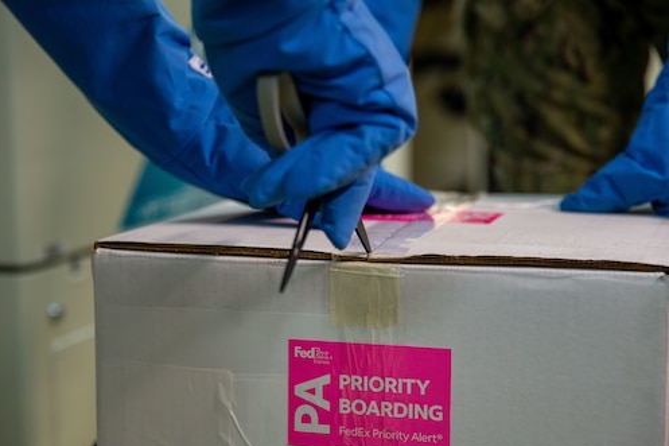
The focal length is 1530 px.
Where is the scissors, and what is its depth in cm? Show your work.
Position in the image: (279, 140)
Opposite edges: (271, 73), (284, 289)
Size in pixels = √((284 - 271)² + (289 - 73)²) = 216 px
Actual size ≈ 15.4 cm
Distance from the camera = focal length × actual size / size in pixels = 1530 × 15.4 / 216 = 109.1 cm
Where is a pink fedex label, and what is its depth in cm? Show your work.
Position in the image: (369, 398)
Opposite edges: (288, 387), (450, 408)
Size in pixels = √((450 - 288)² + (408 - 387)²) = 163 px
Actual size ≈ 12.5 cm
Distance from the camera = focal length × actual size / size in pixels = 1530 × 12.5 / 163 = 117.3 cm
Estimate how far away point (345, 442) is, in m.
1.178
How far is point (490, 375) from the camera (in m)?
1.141
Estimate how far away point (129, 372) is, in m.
1.223
